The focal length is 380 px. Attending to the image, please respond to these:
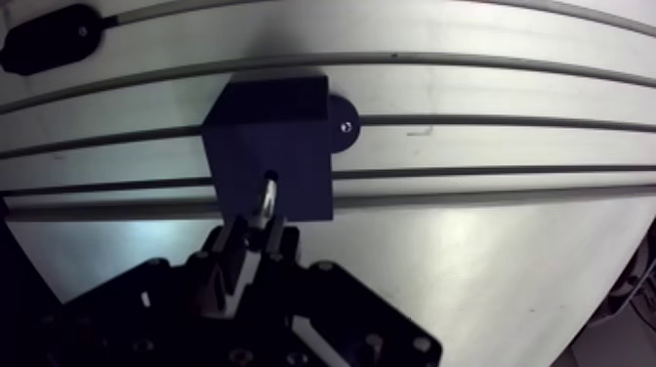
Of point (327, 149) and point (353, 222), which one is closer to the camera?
point (327, 149)

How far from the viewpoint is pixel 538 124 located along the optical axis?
281 millimetres

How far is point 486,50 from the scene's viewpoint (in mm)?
242

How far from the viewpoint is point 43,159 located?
29.2cm

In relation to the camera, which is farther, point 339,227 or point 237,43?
point 339,227

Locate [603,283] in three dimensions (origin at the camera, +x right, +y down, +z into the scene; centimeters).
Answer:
(39.3, 12.6, 40.6)

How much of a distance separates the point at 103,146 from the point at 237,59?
0.150 metres

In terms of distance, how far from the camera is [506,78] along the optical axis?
25.5 centimetres

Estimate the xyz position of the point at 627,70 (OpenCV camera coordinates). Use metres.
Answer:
(0.272, -0.110, 0.240)

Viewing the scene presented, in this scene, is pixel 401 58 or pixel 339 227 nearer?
pixel 401 58

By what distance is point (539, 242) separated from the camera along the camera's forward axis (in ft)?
1.155

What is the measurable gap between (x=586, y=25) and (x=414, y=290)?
1.031ft

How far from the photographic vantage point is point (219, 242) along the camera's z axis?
0.147 metres

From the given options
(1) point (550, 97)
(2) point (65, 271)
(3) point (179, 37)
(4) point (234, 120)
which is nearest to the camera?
(4) point (234, 120)

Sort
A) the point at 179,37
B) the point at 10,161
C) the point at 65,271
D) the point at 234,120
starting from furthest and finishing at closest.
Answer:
the point at 65,271, the point at 10,161, the point at 179,37, the point at 234,120

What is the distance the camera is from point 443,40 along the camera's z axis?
240 mm

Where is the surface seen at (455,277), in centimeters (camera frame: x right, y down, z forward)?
(14.2, 9.1, 38.2)

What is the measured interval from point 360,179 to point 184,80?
0.164 m

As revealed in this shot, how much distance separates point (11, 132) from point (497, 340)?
0.657 meters

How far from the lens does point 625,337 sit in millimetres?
1571

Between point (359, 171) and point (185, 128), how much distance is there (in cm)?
14.9

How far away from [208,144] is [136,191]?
15.5 centimetres

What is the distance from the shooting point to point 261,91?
9.49 inches
